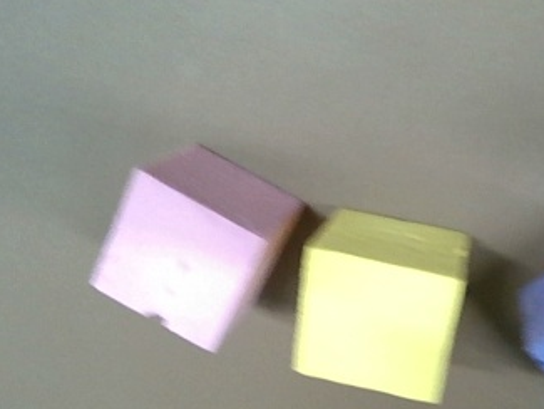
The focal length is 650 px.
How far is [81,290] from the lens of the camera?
0.375 meters

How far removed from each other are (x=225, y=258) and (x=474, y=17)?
5.75 inches

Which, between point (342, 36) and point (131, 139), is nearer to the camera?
point (342, 36)

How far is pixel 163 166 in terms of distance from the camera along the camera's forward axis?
29.0 centimetres

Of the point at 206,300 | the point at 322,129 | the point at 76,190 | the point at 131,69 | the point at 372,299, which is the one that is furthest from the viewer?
the point at 76,190

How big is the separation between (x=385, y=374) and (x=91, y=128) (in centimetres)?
19.0

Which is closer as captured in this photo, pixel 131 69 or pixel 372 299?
pixel 372 299

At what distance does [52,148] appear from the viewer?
354 mm

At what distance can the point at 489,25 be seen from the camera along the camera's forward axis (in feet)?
0.887

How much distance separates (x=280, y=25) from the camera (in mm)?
299

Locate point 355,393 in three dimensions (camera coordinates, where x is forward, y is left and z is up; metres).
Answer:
(0.341, -0.045, -0.101)

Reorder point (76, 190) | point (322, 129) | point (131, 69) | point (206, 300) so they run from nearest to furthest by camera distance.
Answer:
point (206, 300) → point (322, 129) → point (131, 69) → point (76, 190)

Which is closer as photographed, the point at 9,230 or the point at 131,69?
the point at 131,69

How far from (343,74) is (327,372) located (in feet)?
0.435

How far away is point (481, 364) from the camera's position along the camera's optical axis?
31.4 cm

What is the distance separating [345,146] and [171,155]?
88mm

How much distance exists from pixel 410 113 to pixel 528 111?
52 millimetres

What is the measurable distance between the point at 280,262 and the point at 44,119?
5.42 inches

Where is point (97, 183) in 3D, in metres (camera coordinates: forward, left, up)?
(0.352, 0.087, 0.010)

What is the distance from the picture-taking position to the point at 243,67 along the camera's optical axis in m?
0.310

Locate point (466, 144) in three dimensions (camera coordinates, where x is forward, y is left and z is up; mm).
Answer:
(287, -88, 27)

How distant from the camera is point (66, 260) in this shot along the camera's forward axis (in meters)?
0.372

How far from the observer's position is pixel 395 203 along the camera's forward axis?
30.5 centimetres
